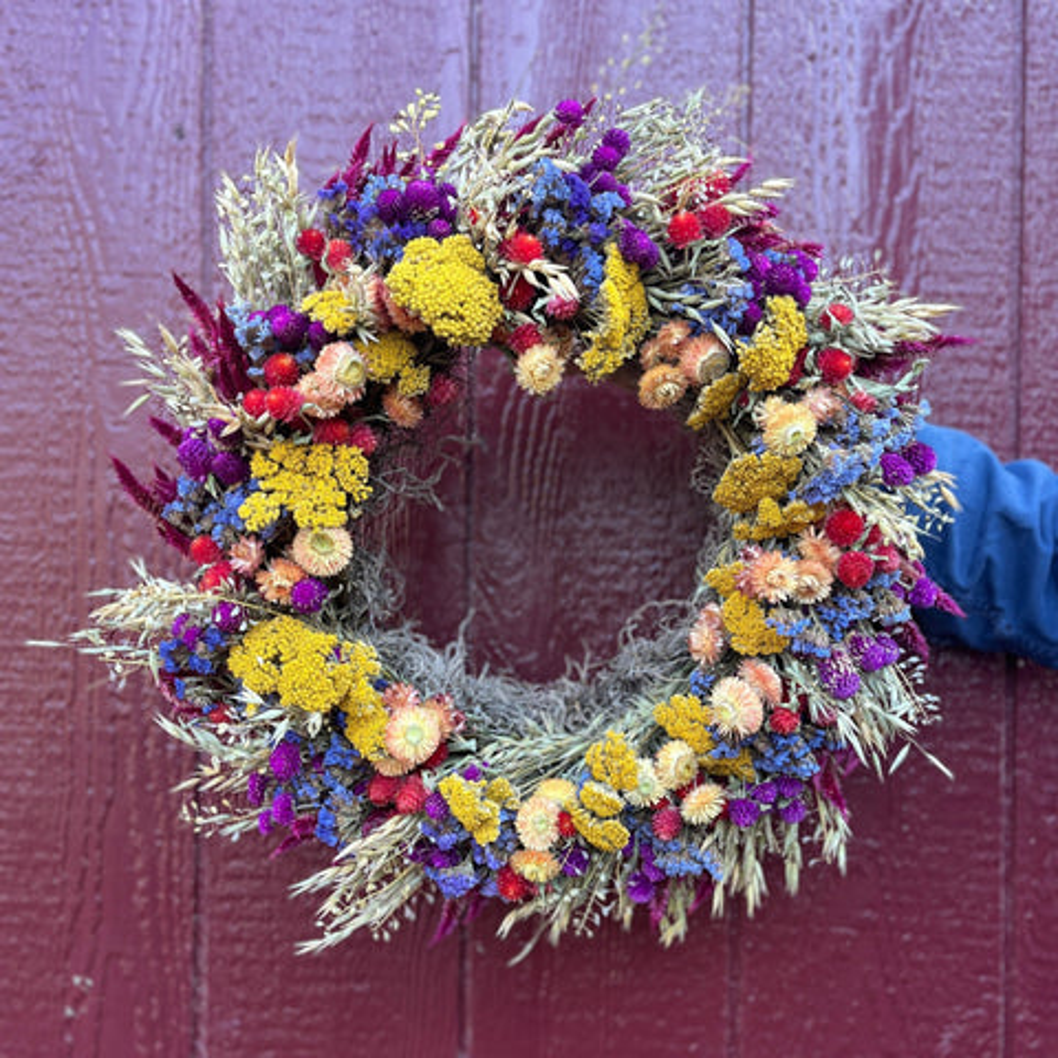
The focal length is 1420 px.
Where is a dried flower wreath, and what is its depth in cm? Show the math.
Pixel: (331, 457)
Edges: (516, 106), (549, 933)
Span in pixels = √((549 − 516)² + (933 − 106)²) = 828 px
Real span ≈ 49.6 cm
Depth = focal length × real span ÷ span in pixels = 1420 × 49.6 ÷ 828 = 85.1 cm
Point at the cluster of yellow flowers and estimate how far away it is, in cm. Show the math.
Pixel: (303, 666)
Edges: (232, 651), (369, 679)
Span in pixels = √((369 − 232)² + (679 − 651)²) = 140 px
Real span ≈ 8.3 cm
Depth = focal length × real span ÷ span in pixels = 1420 × 8.3 ÷ 140 = 84.2 cm
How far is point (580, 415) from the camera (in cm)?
102.5
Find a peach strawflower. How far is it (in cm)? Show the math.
Pixel: (322, 552)
Edges: (292, 549), (351, 552)
Span in pixels = √((351 − 292)² + (552 − 549)²) = 59 px
Real span ≈ 3.6 cm
Depth = focal length × real span ÷ span in pixels = 1420 × 3.6 ÷ 59 = 86.6 cm
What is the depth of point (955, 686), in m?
1.033
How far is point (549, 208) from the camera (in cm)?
82.5
